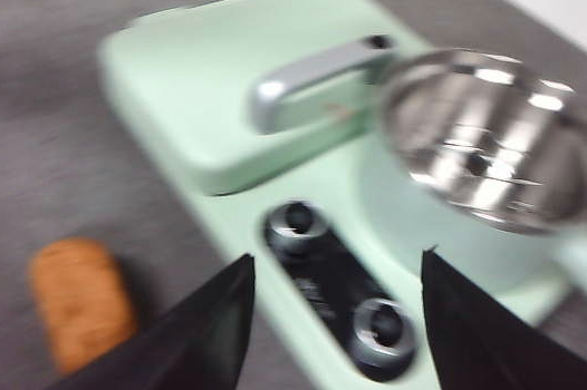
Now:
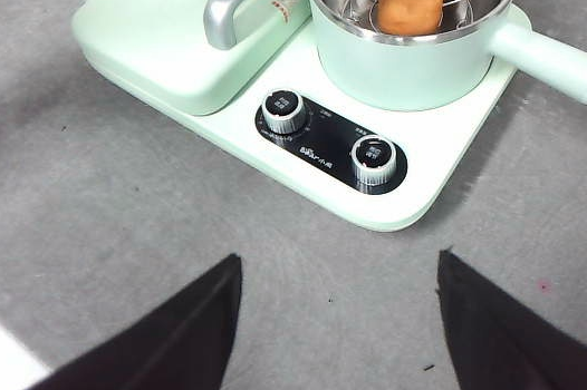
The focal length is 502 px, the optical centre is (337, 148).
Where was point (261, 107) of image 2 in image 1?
[272, 211]
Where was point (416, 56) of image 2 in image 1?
[469, 229]
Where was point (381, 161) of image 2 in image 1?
[386, 339]
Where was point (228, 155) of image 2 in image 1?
[209, 244]
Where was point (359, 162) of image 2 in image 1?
[360, 327]
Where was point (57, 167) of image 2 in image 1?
[18, 182]
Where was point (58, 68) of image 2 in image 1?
[75, 77]
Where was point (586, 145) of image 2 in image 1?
out of view
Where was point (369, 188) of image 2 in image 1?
[360, 365]
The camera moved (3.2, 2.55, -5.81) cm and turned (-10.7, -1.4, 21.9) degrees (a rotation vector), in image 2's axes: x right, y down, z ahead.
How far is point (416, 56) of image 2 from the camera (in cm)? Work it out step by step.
Same point in image 1: (469, 229)
Lens distortion: small
Corrected for the turn = (469, 229) rotated by (10.7, 1.4, -21.9) degrees = (485, 80)
Parallax in x = 485 - 416 = 69 px
Pixels from centre = 485 - 337 = 148 px
Depth = (focal length * move right - pixels from centre * move ahead) / parallax = (502 * 3.2 - 148 * (-5.81)) / 69 = (1606.4 - (-859.88)) / 69 = 2466.28 / 69 = 35.7 cm
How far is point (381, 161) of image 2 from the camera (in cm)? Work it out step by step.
Same point in image 1: (386, 339)
Lens distortion: small
Corrected for the turn = (386, 339) rotated by (10.7, 1.4, -21.9) degrees = (443, 208)
Parallax in x = 443 - 381 = 62 px
Pixels from centre = 443 - 337 = 106 px
Depth = (focal length * move right - pixels from centre * move ahead) / parallax = (502 * 3.2 - 106 * (-5.81)) / 62 = (1606.4 - (-615.86)) / 62 = 2222.26 / 62 = 35.8 cm
